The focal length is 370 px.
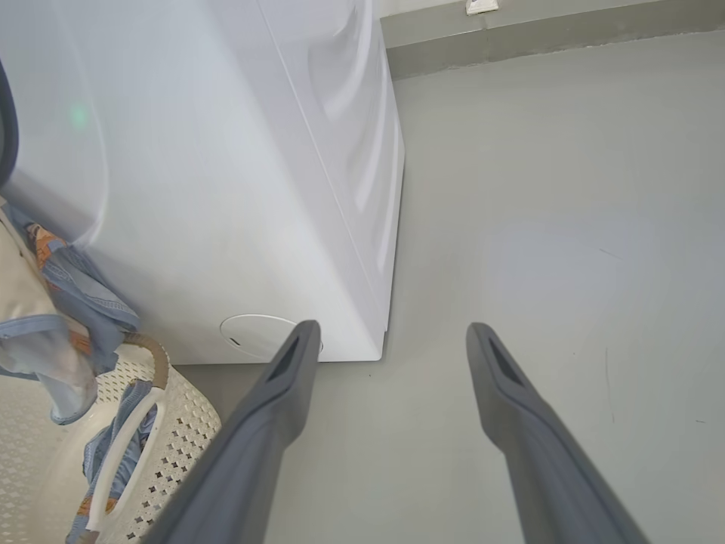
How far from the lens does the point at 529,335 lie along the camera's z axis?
0.383 m

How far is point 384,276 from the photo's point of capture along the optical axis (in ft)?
1.389

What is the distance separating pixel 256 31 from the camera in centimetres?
18.0

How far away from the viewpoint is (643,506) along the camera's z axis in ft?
0.886

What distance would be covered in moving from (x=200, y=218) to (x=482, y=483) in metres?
0.311

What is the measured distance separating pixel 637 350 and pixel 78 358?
1.637 feet

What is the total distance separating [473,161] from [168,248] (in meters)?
0.472

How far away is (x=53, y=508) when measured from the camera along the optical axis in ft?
1.421

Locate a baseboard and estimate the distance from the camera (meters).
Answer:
[578, 31], 0.681 meters

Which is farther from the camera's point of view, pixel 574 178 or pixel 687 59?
pixel 687 59

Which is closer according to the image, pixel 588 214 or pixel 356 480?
pixel 356 480

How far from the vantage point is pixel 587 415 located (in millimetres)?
321

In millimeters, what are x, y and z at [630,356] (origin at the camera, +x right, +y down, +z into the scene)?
(259, 81, 340)

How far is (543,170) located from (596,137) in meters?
0.108

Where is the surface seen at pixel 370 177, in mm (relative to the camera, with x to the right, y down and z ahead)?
(9, -98, 383)

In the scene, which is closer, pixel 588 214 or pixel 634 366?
pixel 634 366

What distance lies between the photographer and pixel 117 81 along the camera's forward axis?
6.97 inches

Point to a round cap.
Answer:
[253, 336]

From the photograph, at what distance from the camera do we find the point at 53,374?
29.0cm
